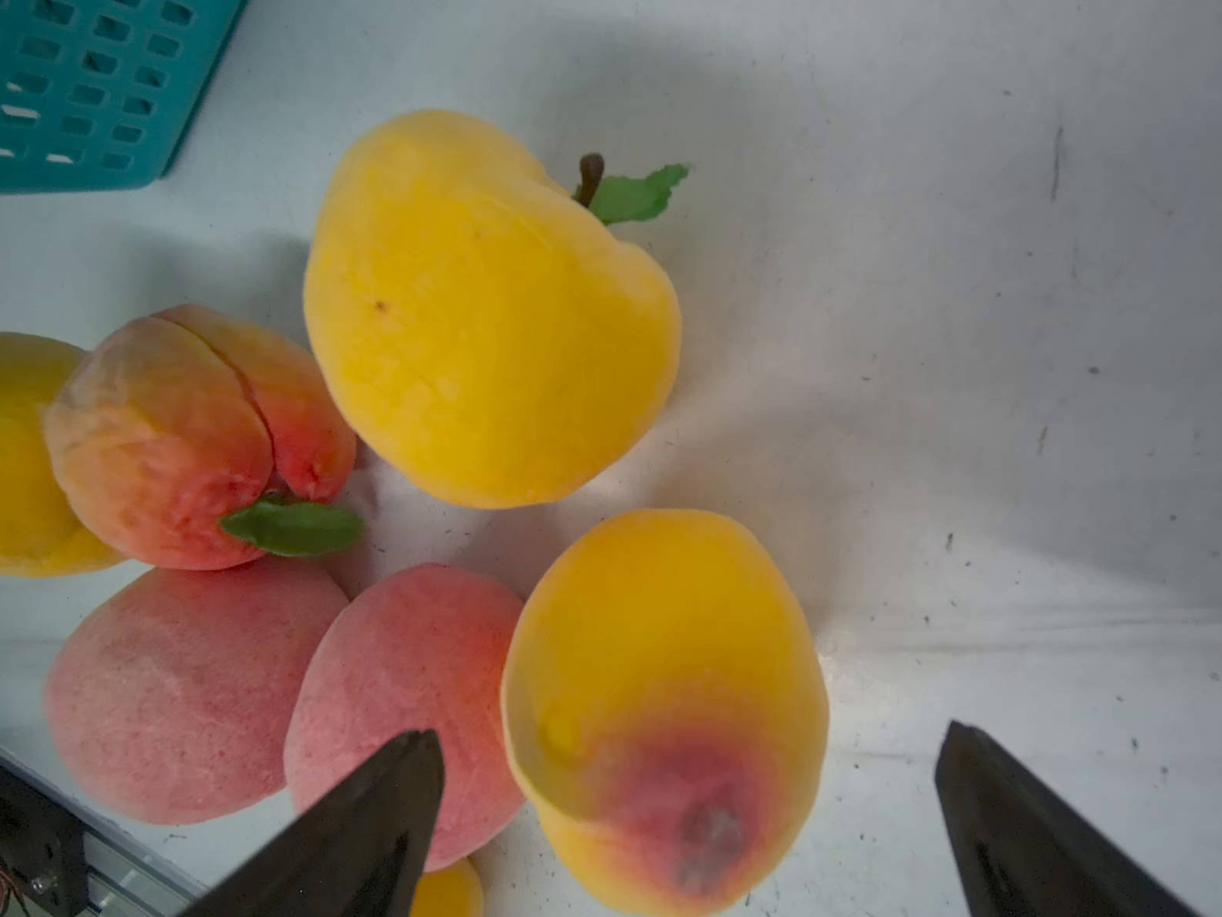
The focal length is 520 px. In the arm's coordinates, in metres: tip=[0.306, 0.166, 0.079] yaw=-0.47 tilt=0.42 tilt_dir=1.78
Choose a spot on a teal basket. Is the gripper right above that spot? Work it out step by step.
Teal basket: pixel (82, 75)
Going straight down, the gripper lands at: (688, 761)
Error right in the image ≈ -0.187 m
Error up in the image ≈ 0.144 m
Image right, in the arm's axes = (cos(yaw), sin(yaw)) = (cos(-0.47), sin(-0.47)) = (0.892, -0.453)
Image up, in the arm's axes = (-sin(yaw), cos(yaw)) = (0.453, 0.892)
Move = error right · image right + error up · image up = -0.187 · (0.892, -0.453) + 0.144 · (0.453, 0.892) = (-0.102, 0.213) m
Target = tip + move = (0.306, 0.166) + (-0.102, 0.213) = (0.204, 0.379) m
Distance to move = √((-0.102)² + 0.213²) = 0.236 m
Lined up (within 0.02 m)? 0.236 ≥ 0.02, so no
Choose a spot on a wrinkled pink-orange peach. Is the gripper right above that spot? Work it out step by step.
Wrinkled pink-orange peach: pixel (190, 417)
Going straight down, the gripper lands at: (688, 761)
Error right in the image ≈ -0.138 m
Error up in the image ≈ 0.055 m
Image right, in the arm's axes = (cos(yaw), sin(yaw)) = (cos(-0.47), sin(-0.47)) = (0.892, -0.453)
Image up, in the arm's axes = (-sin(yaw), cos(yaw)) = (0.453, 0.892)
Move = error right · image right + error up · image up = -0.138 · (0.892, -0.453) + 0.055 · (0.453, 0.892) = (-0.098, 0.112) m
Target = tip + move = (0.306, 0.166) + (-0.098, 0.112) = (0.208, 0.278) m
Distance to move = √((-0.098)² + 0.112²) = 0.149 m
Lined up (within 0.02 m)? 0.149 ≥ 0.02, so no
